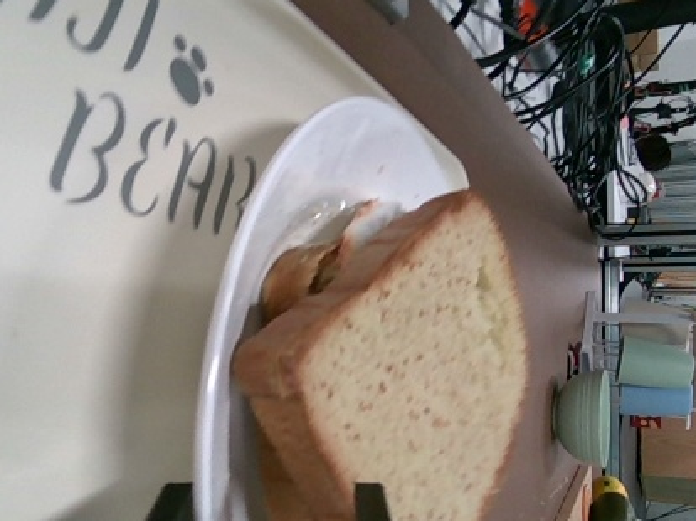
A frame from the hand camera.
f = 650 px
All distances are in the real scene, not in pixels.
| distance the spot at (343,333) to the spot at (385,138) | 0.10 m |
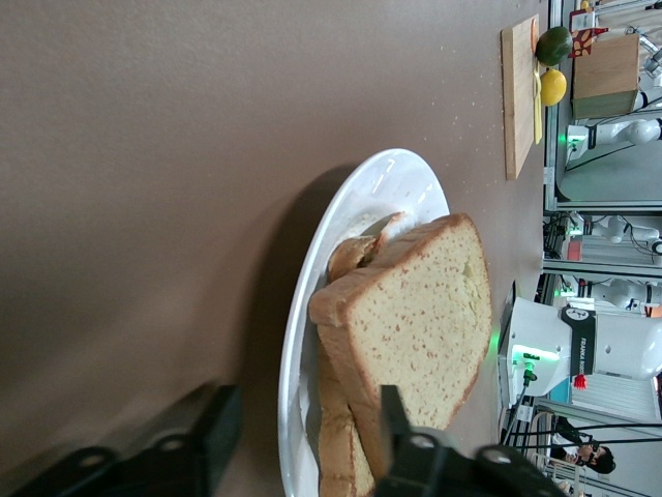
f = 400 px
| distance the spot at (224,230) to the spot at (86,53) | 0.07 m |
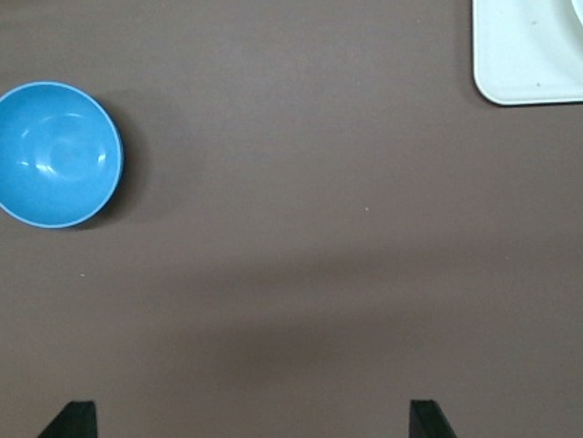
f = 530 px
| distance the spot at (32,107) to the spot at (111,309) | 0.22 m |
